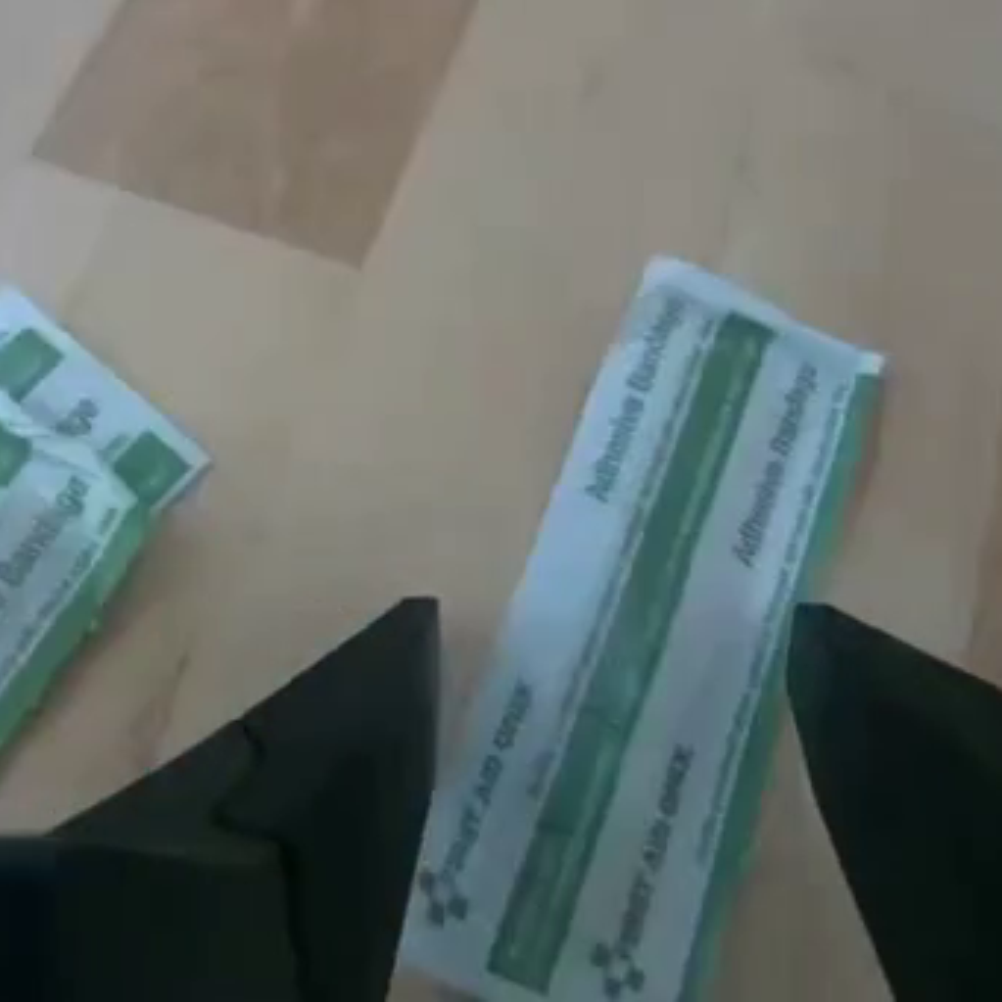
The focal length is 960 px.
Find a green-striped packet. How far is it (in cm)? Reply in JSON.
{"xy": [595, 797], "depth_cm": 9.8}
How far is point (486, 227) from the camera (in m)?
0.112
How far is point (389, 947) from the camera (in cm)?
8.5
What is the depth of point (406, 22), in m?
0.117
